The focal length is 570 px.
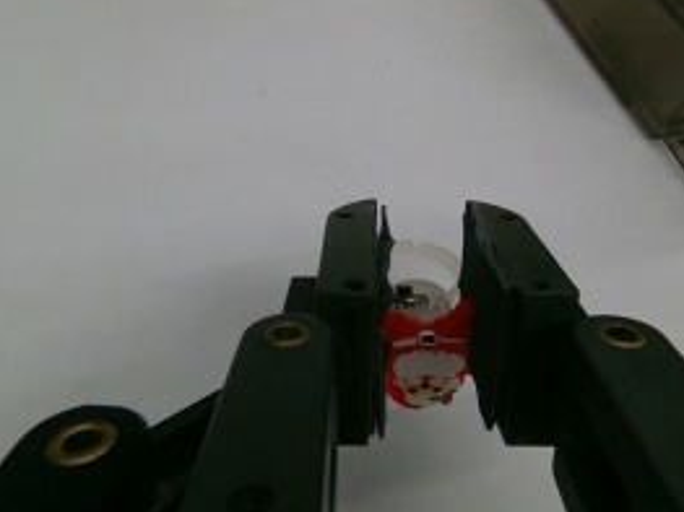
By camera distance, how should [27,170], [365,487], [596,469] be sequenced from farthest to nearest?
1. [27,170]
2. [365,487]
3. [596,469]

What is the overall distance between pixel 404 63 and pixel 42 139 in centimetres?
11.6

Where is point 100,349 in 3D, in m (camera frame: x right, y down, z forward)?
(-0.053, 0.020, 0.128)

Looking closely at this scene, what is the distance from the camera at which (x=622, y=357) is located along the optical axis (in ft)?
0.219

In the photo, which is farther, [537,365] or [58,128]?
[58,128]

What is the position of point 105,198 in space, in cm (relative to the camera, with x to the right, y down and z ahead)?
(-6.0, -1.5, 14.7)

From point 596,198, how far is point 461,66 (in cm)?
6.8

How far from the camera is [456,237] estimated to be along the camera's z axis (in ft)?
0.527

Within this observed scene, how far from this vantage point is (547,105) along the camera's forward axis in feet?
0.656

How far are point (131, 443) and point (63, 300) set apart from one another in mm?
83

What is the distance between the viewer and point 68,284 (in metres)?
0.134

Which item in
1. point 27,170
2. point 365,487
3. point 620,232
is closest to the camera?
point 365,487

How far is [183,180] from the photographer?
0.154 meters

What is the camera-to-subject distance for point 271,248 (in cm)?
14.8

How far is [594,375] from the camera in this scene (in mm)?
65

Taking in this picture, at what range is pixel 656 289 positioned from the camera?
0.164 m

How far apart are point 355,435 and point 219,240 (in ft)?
0.253

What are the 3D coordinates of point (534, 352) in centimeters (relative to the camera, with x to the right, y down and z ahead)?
(2.7, 1.4, 7.9)

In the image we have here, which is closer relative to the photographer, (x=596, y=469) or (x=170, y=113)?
(x=596, y=469)

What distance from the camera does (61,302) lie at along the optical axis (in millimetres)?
131

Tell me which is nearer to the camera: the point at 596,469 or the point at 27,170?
the point at 596,469

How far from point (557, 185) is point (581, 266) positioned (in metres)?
0.030

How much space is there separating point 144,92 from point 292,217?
6.0cm
